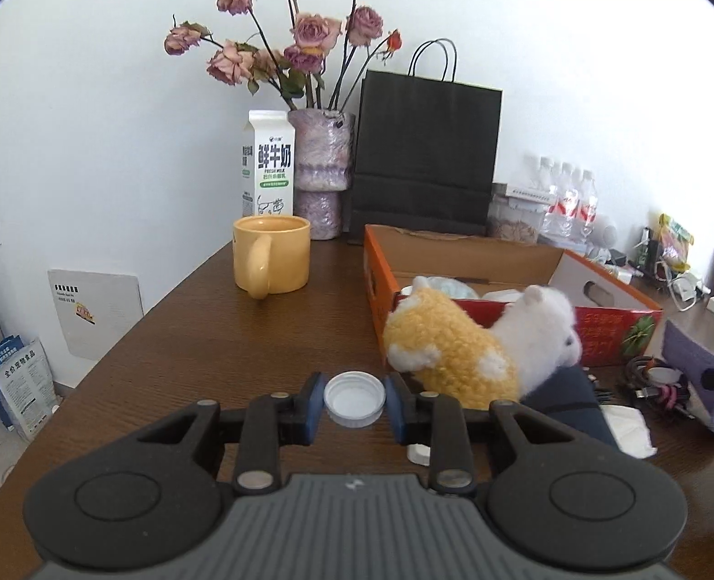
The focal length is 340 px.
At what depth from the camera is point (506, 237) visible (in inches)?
23.77

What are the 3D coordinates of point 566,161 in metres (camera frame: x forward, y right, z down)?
(0.649, 0.492, -0.305)

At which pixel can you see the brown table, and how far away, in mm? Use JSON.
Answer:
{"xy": [185, 353], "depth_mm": 268}

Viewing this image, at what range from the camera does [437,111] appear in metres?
0.536

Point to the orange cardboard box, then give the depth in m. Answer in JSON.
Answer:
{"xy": [467, 262], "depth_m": 0.472}

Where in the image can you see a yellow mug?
(272,255)

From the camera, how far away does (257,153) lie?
496 mm

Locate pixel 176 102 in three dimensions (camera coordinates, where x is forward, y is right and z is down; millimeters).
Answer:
(610, -411, -432)

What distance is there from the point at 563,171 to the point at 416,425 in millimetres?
776

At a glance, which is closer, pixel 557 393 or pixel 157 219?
pixel 557 393

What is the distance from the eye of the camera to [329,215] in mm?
617

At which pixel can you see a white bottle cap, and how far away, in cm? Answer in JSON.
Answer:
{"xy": [354, 399], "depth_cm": 12.6}

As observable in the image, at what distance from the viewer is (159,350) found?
26.5 cm

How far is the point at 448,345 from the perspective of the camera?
7.23 inches

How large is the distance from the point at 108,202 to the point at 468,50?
943 millimetres

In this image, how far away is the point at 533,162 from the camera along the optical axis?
0.657 m

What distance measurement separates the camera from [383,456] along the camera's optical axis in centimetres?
19.1

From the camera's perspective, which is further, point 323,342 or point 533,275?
point 533,275

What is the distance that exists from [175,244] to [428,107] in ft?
2.108

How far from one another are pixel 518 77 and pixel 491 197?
31.6 centimetres

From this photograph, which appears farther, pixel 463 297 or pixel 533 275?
pixel 533 275
